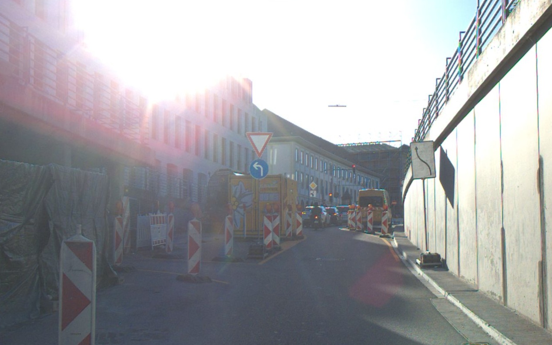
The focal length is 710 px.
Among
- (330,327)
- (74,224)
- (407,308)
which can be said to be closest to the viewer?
(330,327)

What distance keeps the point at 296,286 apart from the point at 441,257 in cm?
470

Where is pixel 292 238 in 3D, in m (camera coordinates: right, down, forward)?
(0.74, 2.74, 31.01)

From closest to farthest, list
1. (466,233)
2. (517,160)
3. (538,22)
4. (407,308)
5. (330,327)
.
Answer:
1. (538,22)
2. (330,327)
3. (517,160)
4. (407,308)
5. (466,233)

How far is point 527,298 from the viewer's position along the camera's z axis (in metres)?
9.10

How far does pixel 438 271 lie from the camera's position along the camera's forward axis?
1543cm

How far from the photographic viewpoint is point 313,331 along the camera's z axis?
28.4 feet

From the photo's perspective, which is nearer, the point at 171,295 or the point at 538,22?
the point at 538,22

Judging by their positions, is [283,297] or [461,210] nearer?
[283,297]

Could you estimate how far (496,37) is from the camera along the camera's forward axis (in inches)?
409

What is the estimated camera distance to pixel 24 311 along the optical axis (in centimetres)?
952

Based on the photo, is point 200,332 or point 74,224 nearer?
point 200,332

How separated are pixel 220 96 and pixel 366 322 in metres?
62.6

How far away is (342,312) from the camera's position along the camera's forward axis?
10.1m

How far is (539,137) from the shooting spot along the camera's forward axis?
28.0 feet

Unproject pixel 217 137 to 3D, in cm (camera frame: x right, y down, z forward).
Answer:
(-561, -318, 6995)

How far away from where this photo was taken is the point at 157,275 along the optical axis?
15.5 m

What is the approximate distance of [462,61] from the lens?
562 inches

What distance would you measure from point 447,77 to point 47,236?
32.9 ft

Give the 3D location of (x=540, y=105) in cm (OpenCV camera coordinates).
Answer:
(318, -77, 841)

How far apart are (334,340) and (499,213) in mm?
3975

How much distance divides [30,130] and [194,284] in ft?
15.4

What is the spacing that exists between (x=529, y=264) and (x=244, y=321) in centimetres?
382
